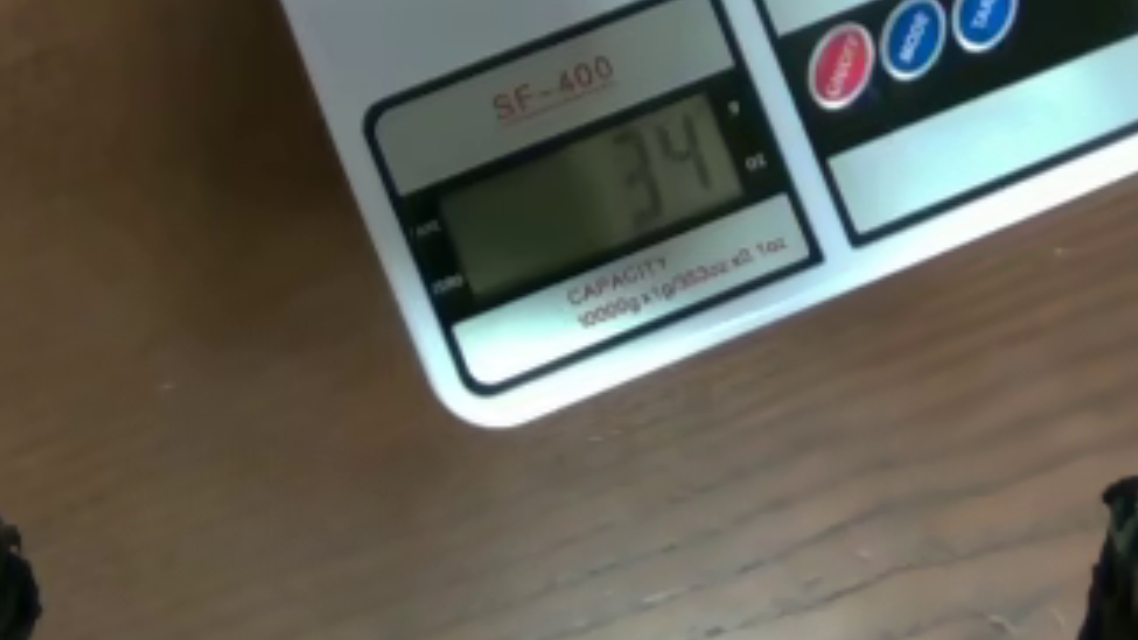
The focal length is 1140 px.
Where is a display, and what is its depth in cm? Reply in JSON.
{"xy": [639, 176], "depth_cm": 20.4}
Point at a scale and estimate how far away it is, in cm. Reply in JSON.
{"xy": [733, 15], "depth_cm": 20.6}
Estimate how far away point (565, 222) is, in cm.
20.3
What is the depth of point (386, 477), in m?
0.21
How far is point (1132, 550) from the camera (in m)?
0.09
